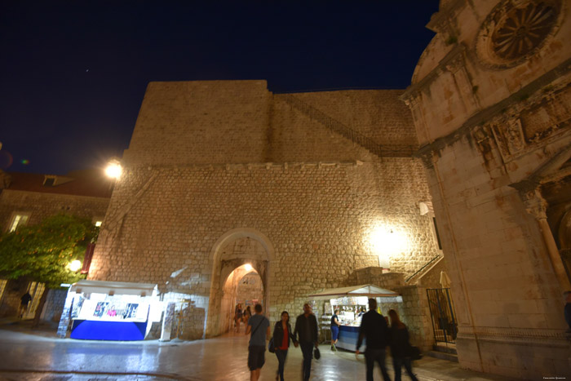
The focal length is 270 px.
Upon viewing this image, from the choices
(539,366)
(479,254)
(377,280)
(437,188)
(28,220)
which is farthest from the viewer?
(28,220)

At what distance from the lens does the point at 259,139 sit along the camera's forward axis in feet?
47.4

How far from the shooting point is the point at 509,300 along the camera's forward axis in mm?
5168

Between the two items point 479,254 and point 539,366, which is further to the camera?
point 479,254

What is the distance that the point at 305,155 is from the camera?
48.1 feet

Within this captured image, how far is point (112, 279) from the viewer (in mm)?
11406

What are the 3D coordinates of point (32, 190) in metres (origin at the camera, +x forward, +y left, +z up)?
(17.83, 16.89, 0.00)

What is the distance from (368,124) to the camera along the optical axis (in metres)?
15.6

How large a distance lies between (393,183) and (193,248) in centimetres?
993

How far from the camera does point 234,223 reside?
1211 cm

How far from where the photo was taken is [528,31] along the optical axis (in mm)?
5898

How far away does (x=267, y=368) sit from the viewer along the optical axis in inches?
228

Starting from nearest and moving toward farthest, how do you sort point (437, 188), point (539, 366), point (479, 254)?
point (539, 366), point (479, 254), point (437, 188)

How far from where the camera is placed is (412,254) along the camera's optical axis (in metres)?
11.9

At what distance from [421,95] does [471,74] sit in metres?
1.42

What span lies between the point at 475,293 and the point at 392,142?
1073 centimetres

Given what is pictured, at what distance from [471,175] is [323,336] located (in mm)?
7398

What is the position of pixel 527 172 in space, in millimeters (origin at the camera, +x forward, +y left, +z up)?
(5297, -4793, 356)

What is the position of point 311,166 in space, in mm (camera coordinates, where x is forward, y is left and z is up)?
(13203, -1269, 1209)

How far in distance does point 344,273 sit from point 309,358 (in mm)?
6983

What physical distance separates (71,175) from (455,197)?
3213 centimetres

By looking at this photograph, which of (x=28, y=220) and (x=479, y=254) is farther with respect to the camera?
(x=28, y=220)

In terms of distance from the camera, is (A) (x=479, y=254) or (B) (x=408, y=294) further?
(B) (x=408, y=294)
